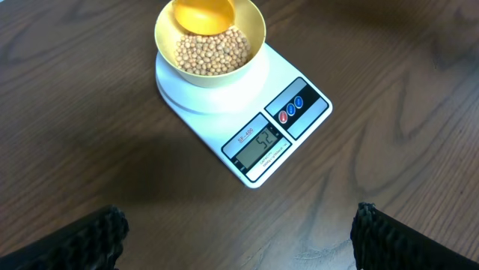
| the bright yellow plastic scoop in-plane fingertip correction | 2 in to the left / 3 in up |
| the bowl at (250, 23) position wrt fingertips | 0 in to the right / 3 in up / 10 in forward |
| the white scale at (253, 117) forward separation from the gripper tips along the gripper's pointing direction | 8 in |
| fingertip approach distance the blue button at (298, 100) | 9 in |
| side shift to align with the blue button at (298, 100) | 3 in to the right |
